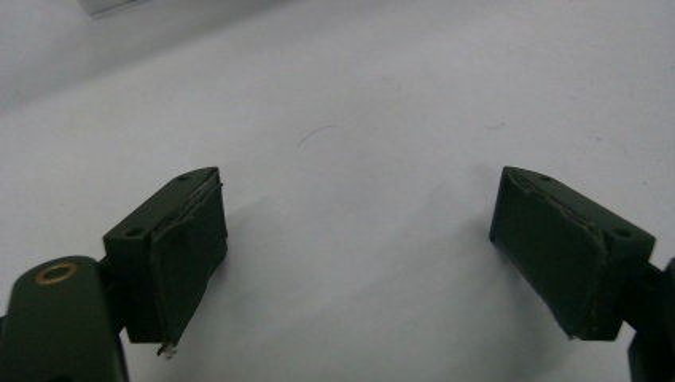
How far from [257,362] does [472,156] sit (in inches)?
3.57

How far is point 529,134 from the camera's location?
0.120 metres

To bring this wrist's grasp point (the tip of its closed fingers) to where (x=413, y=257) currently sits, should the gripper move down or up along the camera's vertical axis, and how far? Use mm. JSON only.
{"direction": "down", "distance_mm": 17}

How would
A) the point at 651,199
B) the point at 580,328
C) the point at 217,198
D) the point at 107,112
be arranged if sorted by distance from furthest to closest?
the point at 107,112 → the point at 651,199 → the point at 217,198 → the point at 580,328

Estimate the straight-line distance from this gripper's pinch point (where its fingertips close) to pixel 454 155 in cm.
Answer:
3.3

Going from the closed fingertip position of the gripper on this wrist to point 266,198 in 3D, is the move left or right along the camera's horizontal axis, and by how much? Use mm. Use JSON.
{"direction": "left", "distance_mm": 33}

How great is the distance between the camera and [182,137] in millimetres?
122

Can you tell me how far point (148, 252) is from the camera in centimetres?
6.0

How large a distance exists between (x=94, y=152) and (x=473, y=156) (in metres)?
0.131

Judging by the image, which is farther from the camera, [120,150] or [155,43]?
[155,43]

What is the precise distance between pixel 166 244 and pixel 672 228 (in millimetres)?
139

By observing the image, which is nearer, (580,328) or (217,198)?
(580,328)

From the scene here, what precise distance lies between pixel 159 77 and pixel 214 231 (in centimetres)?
8.4

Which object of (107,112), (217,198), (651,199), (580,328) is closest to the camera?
(580,328)

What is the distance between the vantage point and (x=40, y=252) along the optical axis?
105 millimetres

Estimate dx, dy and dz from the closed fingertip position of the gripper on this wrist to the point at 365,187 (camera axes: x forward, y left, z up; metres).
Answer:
(0.000, 0.001, 0.003)

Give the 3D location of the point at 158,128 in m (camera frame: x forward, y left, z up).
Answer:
(0.124, 0.065, 0.023)

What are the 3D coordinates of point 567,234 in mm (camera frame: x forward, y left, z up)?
(66, -44, -8)

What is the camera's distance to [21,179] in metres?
0.116

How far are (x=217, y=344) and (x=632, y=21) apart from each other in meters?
0.198

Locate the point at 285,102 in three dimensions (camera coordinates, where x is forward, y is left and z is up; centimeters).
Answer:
(12.8, 1.9, 3.3)

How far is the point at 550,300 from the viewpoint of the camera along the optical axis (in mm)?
72

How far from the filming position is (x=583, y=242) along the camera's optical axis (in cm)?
6.3

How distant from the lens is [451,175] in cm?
11.3

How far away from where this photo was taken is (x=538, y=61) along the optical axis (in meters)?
0.134

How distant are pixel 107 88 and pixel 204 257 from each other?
0.097 meters
